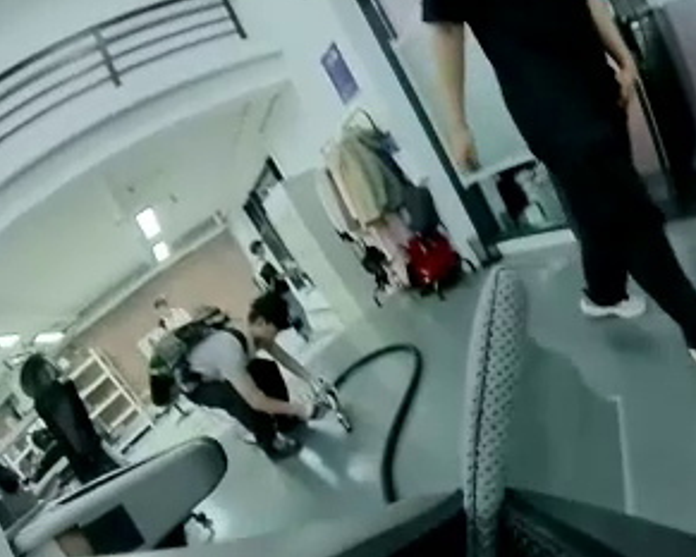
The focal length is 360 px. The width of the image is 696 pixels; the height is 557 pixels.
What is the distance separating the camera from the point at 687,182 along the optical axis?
4.459 ft

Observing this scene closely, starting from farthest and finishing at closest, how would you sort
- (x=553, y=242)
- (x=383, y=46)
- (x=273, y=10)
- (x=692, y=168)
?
1. (x=273, y=10)
2. (x=383, y=46)
3. (x=553, y=242)
4. (x=692, y=168)

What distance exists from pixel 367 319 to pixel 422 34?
2436 millimetres

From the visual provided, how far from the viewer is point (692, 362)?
74.4 centimetres

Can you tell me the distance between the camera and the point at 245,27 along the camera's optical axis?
142.74 inches

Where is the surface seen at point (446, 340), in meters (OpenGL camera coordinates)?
(0.555, -0.362, -2.039)

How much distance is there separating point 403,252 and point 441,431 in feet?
5.85

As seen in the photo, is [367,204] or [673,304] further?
[367,204]

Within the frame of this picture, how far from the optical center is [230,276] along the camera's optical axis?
6802 mm

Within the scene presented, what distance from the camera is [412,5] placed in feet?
7.72

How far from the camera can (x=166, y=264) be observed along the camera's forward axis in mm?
6449

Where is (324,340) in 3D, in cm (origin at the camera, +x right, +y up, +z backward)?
(-25.1, -61.6, -374.0)

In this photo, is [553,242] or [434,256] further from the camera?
[434,256]

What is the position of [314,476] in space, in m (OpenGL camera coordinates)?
(-0.205, -0.915, -1.626)

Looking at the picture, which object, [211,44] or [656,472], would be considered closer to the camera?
[656,472]

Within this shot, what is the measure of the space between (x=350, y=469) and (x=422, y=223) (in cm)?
169.3

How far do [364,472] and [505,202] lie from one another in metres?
2.27

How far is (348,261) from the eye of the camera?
4.00m

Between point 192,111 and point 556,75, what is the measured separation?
3114 millimetres

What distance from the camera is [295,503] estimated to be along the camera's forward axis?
1.53 m

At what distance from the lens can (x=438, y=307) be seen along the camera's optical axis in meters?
2.60

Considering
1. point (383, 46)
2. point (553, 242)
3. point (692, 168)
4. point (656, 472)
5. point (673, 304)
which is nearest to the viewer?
point (656, 472)

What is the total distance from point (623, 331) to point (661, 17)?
1.57 metres
